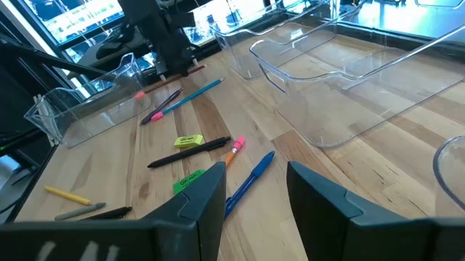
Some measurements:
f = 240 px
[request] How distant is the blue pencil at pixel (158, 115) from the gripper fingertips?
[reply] I estimate 444 mm.
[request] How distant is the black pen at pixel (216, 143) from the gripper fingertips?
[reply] I estimate 259 mm.
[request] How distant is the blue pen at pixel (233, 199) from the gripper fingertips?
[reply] I estimate 175 mm.
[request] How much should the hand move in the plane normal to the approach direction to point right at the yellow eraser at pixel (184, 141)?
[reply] Move the gripper 99 mm to the left and 102 mm down.
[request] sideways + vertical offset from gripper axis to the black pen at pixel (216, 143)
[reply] To line the gripper up with the black pen at pixel (216, 143) in its own frame, it should move 42 mm to the left and 92 mm down.
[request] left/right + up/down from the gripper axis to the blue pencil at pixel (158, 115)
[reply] The sideways and vertical offset from the gripper's axis to the blue pencil at pixel (158, 115) is 182 mm to the left and 93 mm down.
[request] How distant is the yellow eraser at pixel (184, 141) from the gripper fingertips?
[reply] I estimate 306 mm.
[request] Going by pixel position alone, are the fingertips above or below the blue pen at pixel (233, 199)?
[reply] The fingertips appear above the blue pen at pixel (233, 199) in the image.
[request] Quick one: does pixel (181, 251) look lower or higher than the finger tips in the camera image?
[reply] In the camera image, pixel (181, 251) appears lower than the finger tips.
